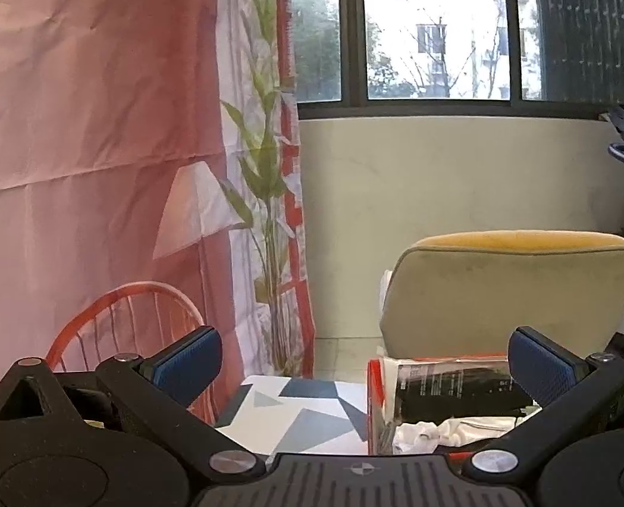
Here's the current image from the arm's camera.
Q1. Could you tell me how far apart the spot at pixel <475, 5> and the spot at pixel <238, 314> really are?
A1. 176.4 centimetres

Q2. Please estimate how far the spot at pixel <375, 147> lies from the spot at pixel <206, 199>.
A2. 126.8 centimetres

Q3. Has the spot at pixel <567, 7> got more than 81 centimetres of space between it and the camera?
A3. yep

